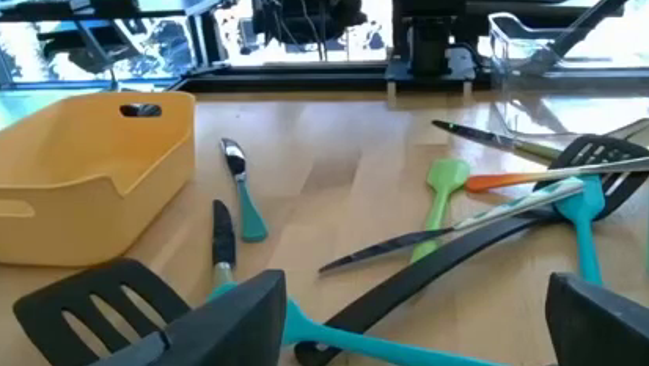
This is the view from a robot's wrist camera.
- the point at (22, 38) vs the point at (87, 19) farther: The point at (22, 38).
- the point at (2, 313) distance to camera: 36.6 centimeters.
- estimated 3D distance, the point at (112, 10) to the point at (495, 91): 181.9 centimeters.
